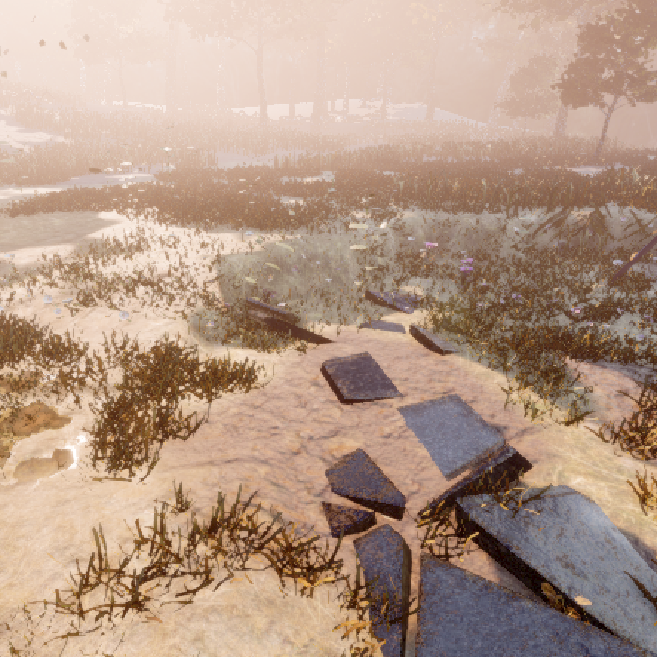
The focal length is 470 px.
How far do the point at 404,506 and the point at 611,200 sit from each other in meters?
17.6

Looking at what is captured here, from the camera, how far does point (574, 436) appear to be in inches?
276

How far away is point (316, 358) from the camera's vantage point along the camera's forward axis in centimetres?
910

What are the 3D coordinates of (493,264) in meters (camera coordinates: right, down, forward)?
(4.67, -1.75, 14.39)

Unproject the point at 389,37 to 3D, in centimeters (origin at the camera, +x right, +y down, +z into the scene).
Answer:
(837, -4182, 7469)

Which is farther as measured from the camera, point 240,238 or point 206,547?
point 240,238

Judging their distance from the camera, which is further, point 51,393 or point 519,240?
point 519,240

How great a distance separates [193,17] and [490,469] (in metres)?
52.0

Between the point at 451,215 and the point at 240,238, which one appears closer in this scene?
the point at 240,238

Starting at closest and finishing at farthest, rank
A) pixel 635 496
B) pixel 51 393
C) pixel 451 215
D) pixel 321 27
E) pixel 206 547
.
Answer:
pixel 206 547
pixel 635 496
pixel 51 393
pixel 451 215
pixel 321 27

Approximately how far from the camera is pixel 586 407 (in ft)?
25.4

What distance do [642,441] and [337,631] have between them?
5103 millimetres

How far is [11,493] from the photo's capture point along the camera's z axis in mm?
5013

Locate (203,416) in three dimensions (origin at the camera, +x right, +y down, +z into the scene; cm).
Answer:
(-190, 134, 693)

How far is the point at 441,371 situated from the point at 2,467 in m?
6.91

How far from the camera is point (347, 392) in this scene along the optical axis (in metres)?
7.77

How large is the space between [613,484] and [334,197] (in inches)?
585

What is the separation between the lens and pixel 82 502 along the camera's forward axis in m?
4.95

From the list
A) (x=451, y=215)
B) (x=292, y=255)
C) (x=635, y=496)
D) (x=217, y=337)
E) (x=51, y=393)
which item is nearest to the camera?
(x=635, y=496)

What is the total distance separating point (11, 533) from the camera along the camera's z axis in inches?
176

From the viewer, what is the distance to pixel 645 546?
17.0 feet

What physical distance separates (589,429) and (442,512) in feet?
9.98

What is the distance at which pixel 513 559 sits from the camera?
15.0 feet
